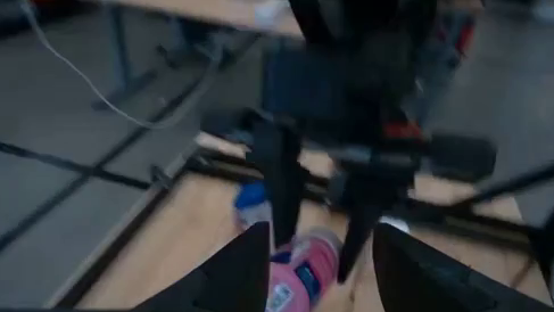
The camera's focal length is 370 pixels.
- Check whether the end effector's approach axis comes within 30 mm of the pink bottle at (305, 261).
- no
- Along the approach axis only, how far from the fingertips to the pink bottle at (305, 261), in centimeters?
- 7 cm
